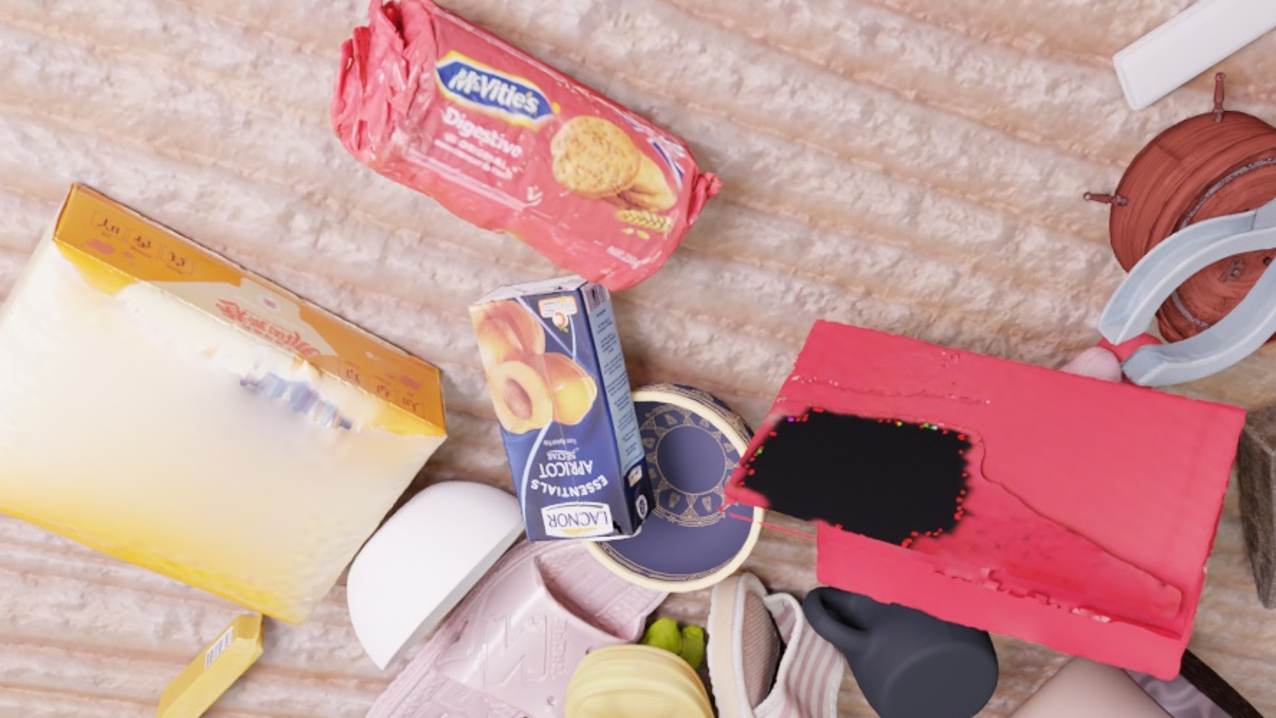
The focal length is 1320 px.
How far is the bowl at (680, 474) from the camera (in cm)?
71.6
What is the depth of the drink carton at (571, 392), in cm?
66.3
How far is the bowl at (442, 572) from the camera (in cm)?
70.2
